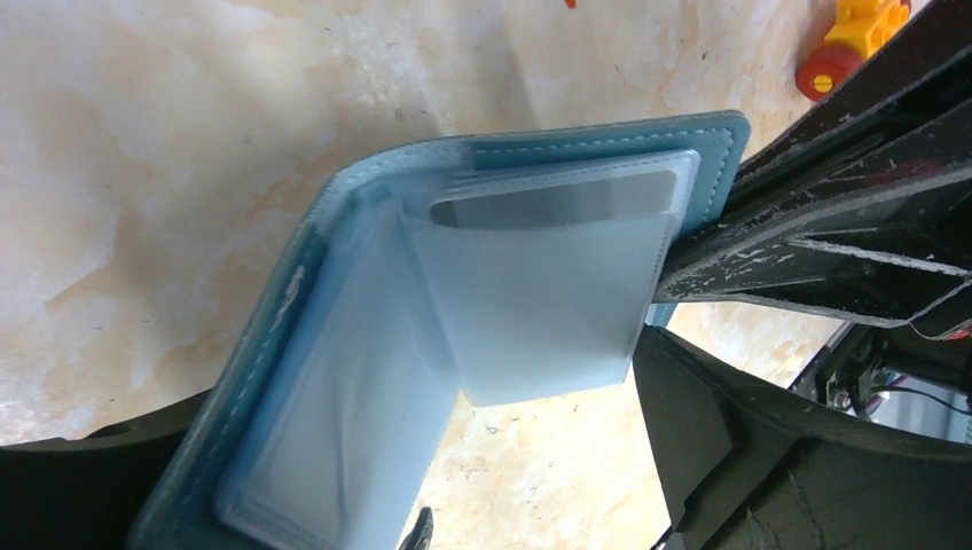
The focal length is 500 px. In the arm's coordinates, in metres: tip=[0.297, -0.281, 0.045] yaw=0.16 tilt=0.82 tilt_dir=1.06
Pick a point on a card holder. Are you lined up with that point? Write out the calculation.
Card holder: pixel (344, 344)
Going straight down, the gripper lands at: (494, 339)
Error right in the picture ~ -0.052 m
Error up in the picture ~ 0.018 m
Picture right, in the arm's axes = (cos(yaw), sin(yaw)) = (cos(0.16), sin(0.16)) = (0.987, 0.159)
Picture up, in the arm's axes = (-sin(yaw), cos(yaw)) = (-0.159, 0.987)
Move = error right * picture right + error up * picture up = -0.052 * (0.987, 0.159) + 0.018 * (-0.159, 0.987) = (-0.054, 0.009) m
Target = tip + move = (0.297, -0.281) + (-0.054, 0.009) = (0.243, -0.272) m
Length of the move = sqrt((-0.054)**2 + 0.009**2) = 0.055 m
Lined up (within 0.02 m)? 0.055 >= 0.02, so no
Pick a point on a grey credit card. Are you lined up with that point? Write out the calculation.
Grey credit card: pixel (550, 204)
Going straight down, the gripper lands at: (494, 339)
Error right in the picture ~ -0.009 m, ignoring height (the point only appears right of the landing spot because of the viewpoint)
Error up in the picture ~ 0.044 m
Picture right, in the arm's axes = (cos(yaw), sin(yaw)) = (cos(0.16), sin(0.16)) = (0.987, 0.159)
Picture up, in the arm's axes = (-sin(yaw), cos(yaw)) = (-0.159, 0.987)
Move = error right * picture right + error up * picture up = -0.009 * (0.987, 0.159) + 0.044 * (-0.159, 0.987) = (-0.016, 0.042) m
Target = tip + move = (0.297, -0.281) + (-0.016, 0.042) = (0.281, -0.239) m
Length of the move = sqrt((-0.016)**2 + 0.042**2) = 0.045 m
Lined up (within 0.02 m)? 0.045 >= 0.02, so no
